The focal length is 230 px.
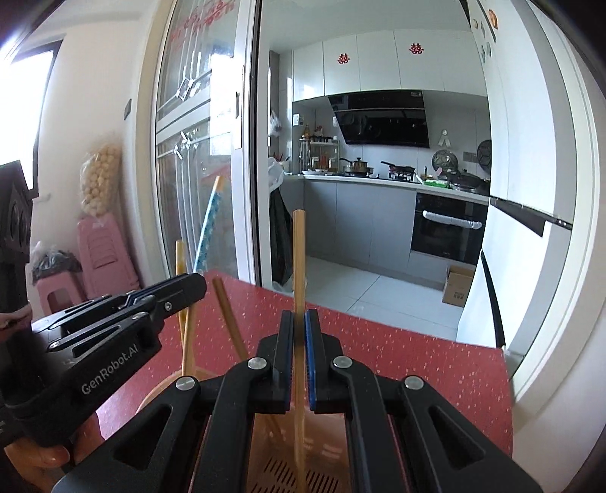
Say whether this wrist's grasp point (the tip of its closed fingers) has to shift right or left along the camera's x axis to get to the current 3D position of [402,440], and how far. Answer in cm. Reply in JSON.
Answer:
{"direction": "right", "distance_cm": 3.1}

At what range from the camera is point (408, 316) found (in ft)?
4.340

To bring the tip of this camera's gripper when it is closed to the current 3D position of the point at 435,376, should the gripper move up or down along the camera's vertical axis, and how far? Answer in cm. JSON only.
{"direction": "down", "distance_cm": 14.1}

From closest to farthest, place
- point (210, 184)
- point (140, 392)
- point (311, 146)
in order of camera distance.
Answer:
point (140, 392), point (210, 184), point (311, 146)

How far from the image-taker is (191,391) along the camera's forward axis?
0.060 m

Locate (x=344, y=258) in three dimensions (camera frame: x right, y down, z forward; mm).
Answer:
(420, -6, 2024)

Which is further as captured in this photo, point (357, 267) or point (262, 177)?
point (357, 267)

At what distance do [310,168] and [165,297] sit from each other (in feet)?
7.808

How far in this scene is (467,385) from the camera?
24.0cm

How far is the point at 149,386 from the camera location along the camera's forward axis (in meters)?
0.254

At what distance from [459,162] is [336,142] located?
1.257m

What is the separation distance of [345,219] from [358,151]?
79.9 cm

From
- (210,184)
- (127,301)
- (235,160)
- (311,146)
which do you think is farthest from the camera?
(311,146)

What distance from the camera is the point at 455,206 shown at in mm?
1326

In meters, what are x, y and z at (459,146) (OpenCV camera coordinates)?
(1.424, -0.985, 1.495)

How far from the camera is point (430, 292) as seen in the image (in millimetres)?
1564

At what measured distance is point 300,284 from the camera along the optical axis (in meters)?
0.122

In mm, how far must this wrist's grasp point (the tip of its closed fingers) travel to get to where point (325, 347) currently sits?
40

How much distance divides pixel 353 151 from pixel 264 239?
1.983m

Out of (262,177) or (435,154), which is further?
(435,154)

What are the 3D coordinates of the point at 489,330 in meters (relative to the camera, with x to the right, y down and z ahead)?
(0.552, 0.203, 0.476)

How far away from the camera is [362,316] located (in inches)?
53.11

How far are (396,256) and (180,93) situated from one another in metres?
1.742

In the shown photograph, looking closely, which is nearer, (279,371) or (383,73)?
(279,371)

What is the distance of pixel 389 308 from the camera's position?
1430 millimetres

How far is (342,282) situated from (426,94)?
5.623 feet

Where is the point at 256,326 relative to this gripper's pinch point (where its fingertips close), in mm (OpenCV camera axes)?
(-77, 88, 287)
